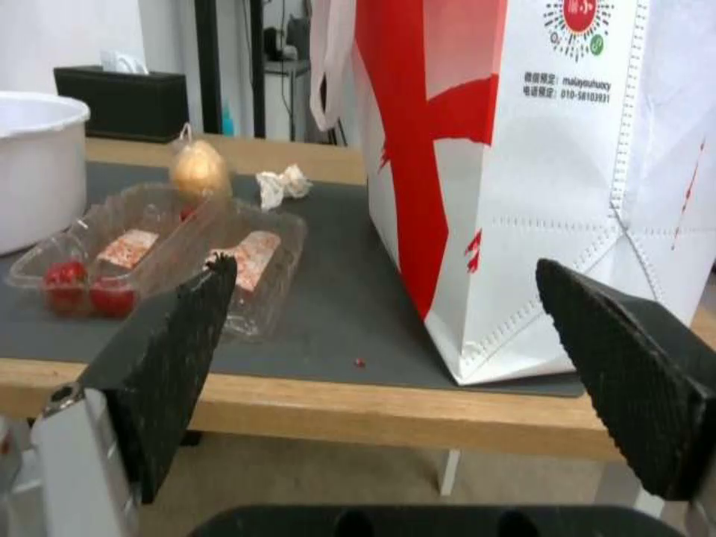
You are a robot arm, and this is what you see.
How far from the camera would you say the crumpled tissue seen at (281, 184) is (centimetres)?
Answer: 53.1 centimetres
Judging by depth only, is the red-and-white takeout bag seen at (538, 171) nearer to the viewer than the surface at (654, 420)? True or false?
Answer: false
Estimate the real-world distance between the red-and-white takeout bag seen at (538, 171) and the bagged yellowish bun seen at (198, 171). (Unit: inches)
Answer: 16.6 inches
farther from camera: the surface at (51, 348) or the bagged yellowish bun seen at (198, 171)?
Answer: the bagged yellowish bun seen at (198, 171)
